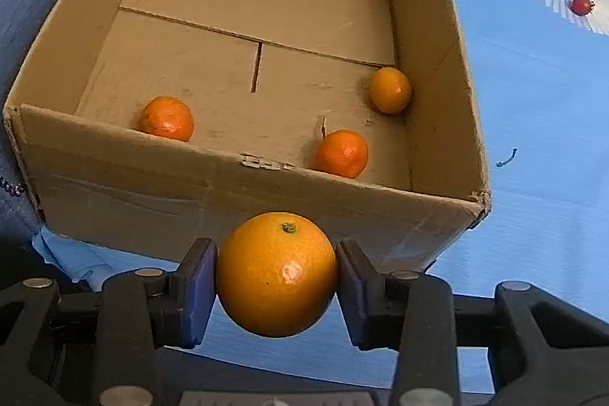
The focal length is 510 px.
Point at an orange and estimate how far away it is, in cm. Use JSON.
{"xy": [276, 265], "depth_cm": 12.4}
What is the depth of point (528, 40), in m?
0.606
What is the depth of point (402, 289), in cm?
10.0
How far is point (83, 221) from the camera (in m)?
0.319
